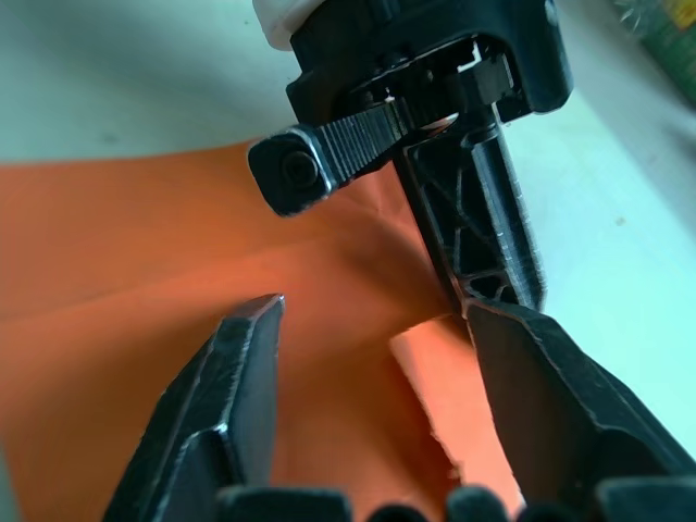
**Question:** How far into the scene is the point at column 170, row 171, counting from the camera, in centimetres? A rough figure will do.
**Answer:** 12 centimetres

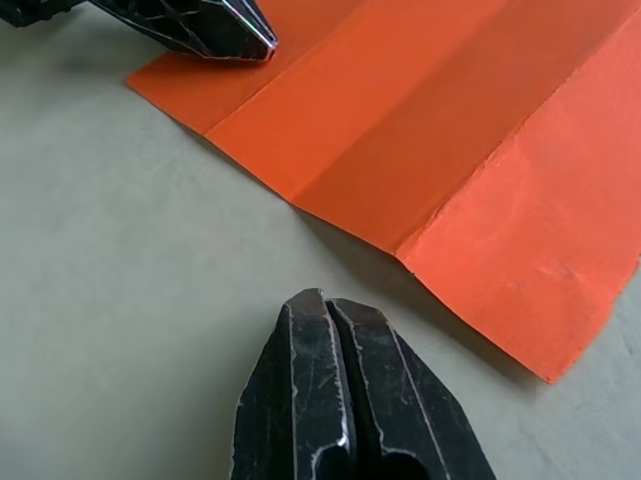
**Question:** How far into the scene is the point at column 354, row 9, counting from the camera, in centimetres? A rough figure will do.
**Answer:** 16 centimetres

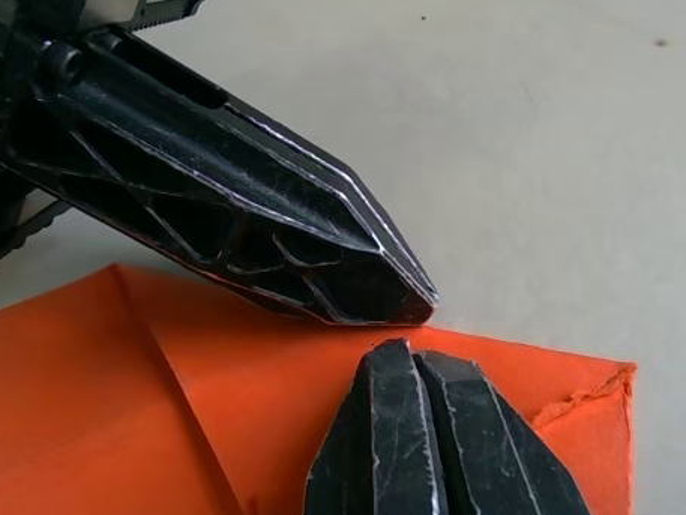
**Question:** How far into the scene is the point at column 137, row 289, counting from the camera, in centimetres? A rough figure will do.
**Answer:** 12 centimetres

